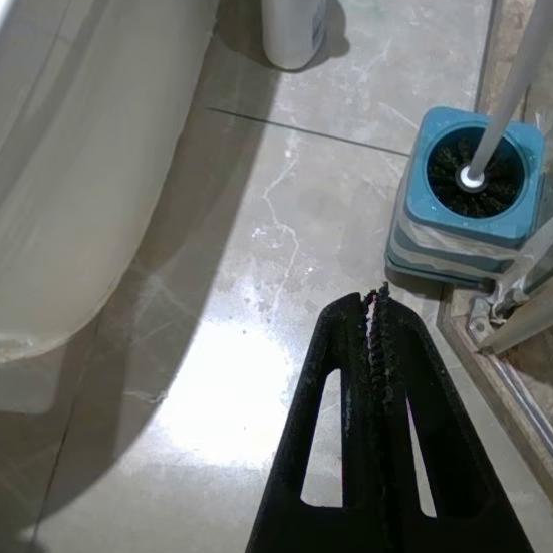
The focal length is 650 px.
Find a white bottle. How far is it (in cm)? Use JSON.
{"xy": [284, 14], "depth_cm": 61.8}
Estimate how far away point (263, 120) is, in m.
0.697
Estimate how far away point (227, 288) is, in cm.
66.7
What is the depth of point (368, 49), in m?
0.716
